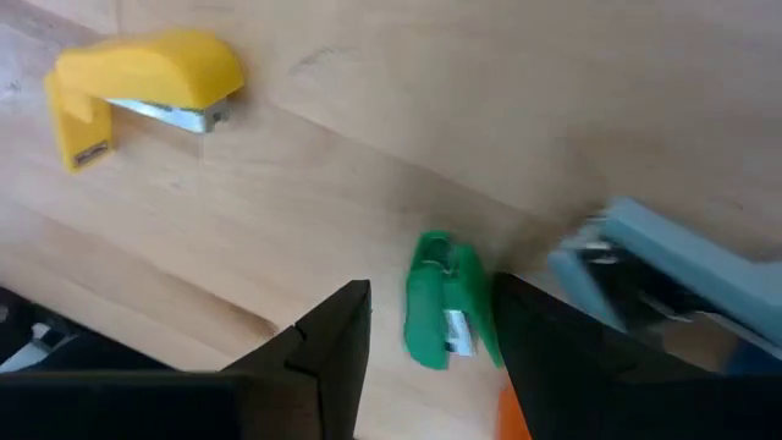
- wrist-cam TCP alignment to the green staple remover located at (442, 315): right: 3 mm, down: 3 mm
